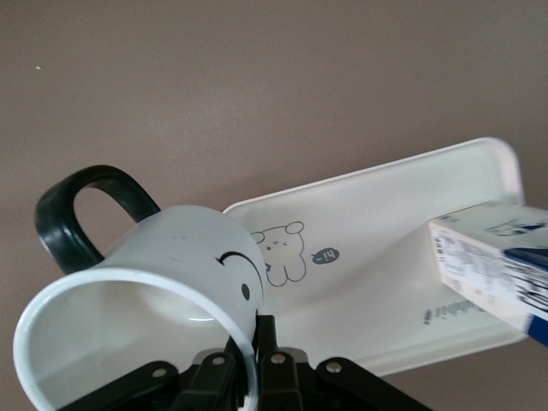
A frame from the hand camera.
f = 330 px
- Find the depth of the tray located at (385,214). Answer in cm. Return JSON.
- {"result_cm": 34.8}
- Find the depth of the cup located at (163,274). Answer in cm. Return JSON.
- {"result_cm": 11.3}
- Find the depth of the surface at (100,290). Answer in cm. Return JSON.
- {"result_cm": 16.2}
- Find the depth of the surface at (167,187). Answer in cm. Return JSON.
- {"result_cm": 34.1}
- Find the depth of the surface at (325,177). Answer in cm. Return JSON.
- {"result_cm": 34.2}
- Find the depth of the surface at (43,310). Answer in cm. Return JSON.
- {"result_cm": 12.2}
